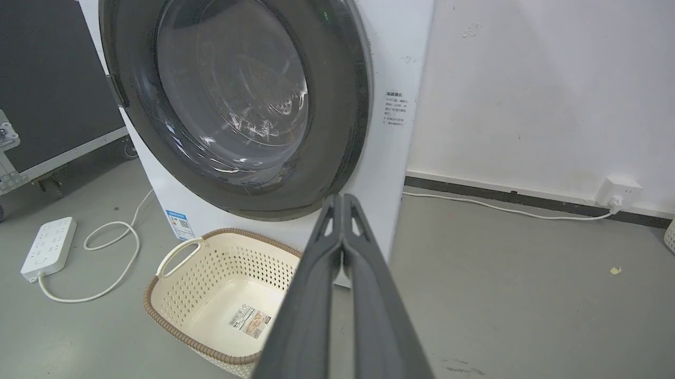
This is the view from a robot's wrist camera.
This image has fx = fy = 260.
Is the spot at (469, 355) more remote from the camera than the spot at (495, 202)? no
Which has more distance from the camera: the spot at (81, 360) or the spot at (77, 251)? the spot at (77, 251)
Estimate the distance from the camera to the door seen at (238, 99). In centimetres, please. approx. 49.0 cm
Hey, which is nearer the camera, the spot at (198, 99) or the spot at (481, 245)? the spot at (198, 99)
